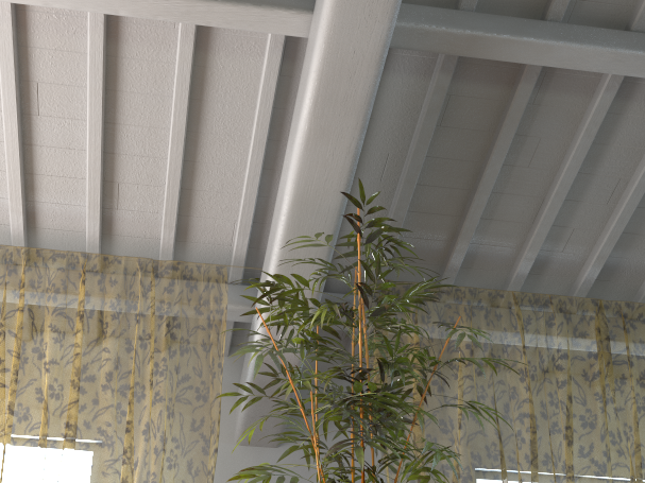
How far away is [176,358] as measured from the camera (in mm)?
11966

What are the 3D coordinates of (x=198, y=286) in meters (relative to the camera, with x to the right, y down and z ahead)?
(-1.64, 0.59, 12.37)

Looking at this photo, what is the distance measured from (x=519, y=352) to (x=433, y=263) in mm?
5814

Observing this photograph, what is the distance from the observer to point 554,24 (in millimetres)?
4511

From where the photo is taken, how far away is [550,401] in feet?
35.5

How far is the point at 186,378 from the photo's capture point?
12.2 m

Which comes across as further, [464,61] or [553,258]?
[553,258]

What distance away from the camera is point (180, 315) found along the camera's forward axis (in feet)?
39.2

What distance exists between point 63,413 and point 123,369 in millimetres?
963

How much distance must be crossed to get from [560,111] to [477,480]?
6.64 m

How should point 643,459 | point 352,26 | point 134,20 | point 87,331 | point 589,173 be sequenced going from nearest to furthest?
1. point 352,26
2. point 134,20
3. point 589,173
4. point 643,459
5. point 87,331

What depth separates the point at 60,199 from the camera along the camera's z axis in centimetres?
524

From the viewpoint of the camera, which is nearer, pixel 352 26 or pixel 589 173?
pixel 352 26

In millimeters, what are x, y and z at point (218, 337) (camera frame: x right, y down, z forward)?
(-1368, 1255, 12291)

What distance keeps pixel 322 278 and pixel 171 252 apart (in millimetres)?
1033

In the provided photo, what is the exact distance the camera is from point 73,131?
4912 mm

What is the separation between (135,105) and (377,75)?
140cm

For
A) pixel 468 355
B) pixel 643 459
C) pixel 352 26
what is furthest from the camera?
pixel 468 355

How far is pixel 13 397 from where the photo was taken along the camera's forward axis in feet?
60.8

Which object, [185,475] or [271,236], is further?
[185,475]

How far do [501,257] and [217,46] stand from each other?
7.31 ft

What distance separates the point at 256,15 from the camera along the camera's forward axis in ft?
13.8

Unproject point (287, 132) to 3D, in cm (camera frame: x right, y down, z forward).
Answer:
(-19, -58, 500)
